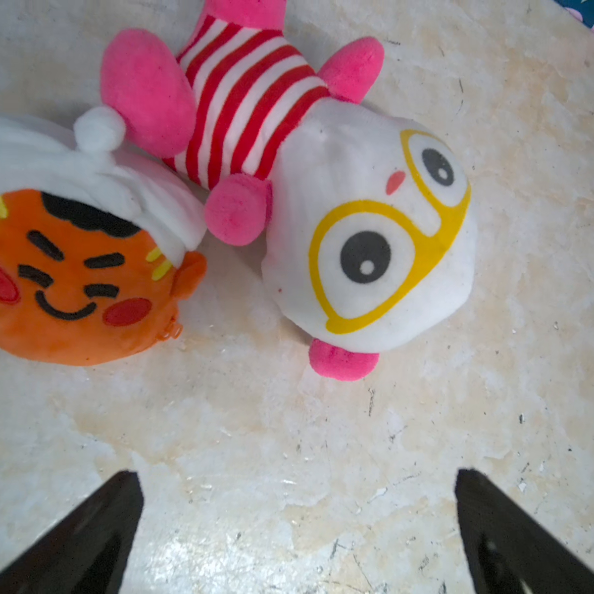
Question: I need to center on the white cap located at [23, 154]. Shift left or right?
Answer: left

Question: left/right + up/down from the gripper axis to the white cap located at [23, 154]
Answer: 10.0 centimeters to the left; 7.8 centimeters up

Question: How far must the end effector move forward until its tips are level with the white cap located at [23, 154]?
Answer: approximately 6.5 centimeters

